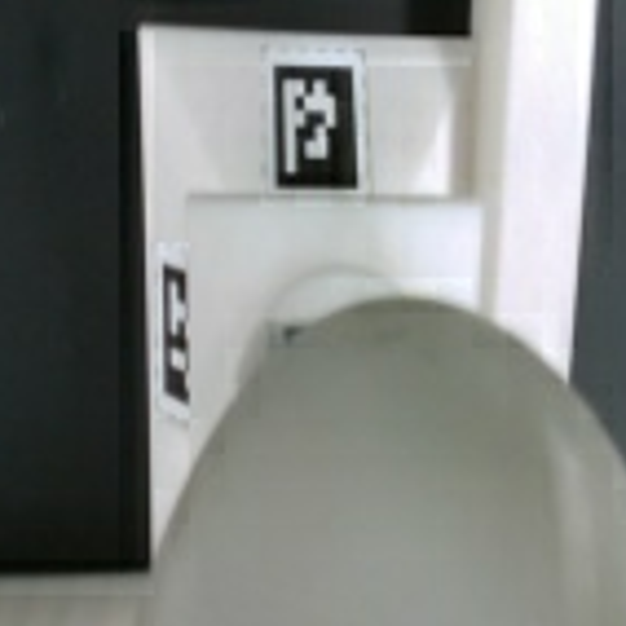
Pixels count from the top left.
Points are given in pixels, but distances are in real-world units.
<question>Could you work out the distance between the point at (x=90, y=544) and the point at (x=262, y=6)?</question>
<answer>Roughly 9.7 cm.</answer>
<question>How far is the point at (x=85, y=429) located from the point at (x=606, y=222)?</question>
<answer>15.2 cm or so.</answer>
<question>Is the gap between the camera and the point at (x=90, y=544) smaller than 10 cm? True or false?</question>
<answer>False</answer>
<question>How much distance separates the camera from the point at (x=553, y=196)?</question>
<answer>About 16.6 cm from the camera.</answer>
